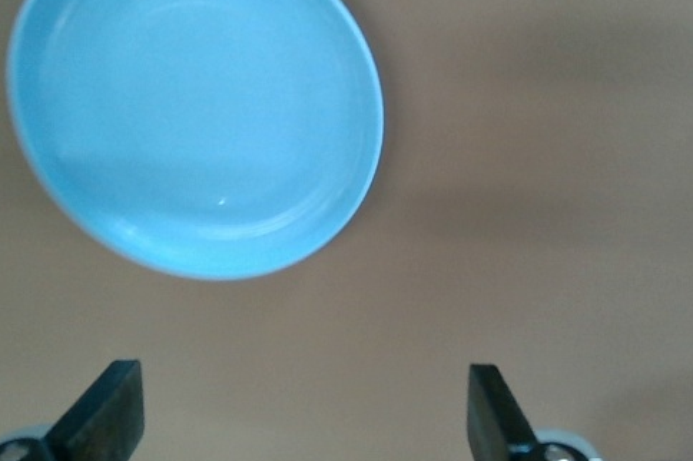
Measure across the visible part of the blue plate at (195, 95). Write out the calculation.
Real span ≈ 20.2 cm
Edge pixels: (20, 10), (368, 184)
Apparent span = √((368 - 20)² + (184 - 10)²) = 389 px
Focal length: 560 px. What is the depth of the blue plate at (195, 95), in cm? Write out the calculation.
Distance from the camera = focal length · real span / apparent span = 560 · 20.2 / 389 = 29.1 cm
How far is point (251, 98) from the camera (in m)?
0.309
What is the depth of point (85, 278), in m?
0.371
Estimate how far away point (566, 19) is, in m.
0.287
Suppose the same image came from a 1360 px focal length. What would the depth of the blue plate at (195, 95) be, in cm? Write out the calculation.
Distance from the camera = focal length · real span / apparent span = 1360 · 20.2 / 389 = 70.6 cm
